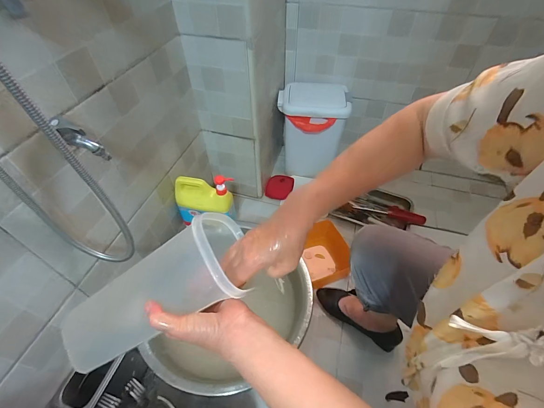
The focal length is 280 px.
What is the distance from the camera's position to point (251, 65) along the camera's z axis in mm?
751

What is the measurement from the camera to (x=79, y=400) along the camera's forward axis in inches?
22.59

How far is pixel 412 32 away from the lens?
0.896m

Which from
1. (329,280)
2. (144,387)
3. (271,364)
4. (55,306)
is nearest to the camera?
(271,364)

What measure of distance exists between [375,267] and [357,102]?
2.721ft

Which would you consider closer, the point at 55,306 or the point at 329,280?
the point at 55,306

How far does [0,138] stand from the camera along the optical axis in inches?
15.93

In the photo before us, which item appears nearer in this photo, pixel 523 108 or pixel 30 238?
pixel 523 108

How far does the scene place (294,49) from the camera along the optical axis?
1.032m

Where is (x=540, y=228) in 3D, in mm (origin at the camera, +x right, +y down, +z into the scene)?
(210, 19, 216)

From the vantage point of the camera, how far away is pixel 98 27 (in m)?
0.513

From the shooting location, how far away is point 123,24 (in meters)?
0.573

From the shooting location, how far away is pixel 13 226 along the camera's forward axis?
448 millimetres

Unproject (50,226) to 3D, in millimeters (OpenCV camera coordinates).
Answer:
(-404, 41, 504)

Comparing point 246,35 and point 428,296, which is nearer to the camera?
point 428,296

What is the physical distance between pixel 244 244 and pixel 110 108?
45.7 centimetres

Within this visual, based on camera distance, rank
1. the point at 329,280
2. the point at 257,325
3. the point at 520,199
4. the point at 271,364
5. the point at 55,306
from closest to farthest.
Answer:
the point at 520,199
the point at 271,364
the point at 257,325
the point at 55,306
the point at 329,280

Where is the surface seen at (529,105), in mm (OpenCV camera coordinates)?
(213, -82, 229)

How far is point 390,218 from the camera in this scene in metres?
1.022

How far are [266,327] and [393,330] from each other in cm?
53.6

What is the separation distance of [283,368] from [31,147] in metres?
0.502

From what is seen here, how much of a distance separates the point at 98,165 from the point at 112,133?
7.5cm

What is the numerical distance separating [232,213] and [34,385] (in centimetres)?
58.2
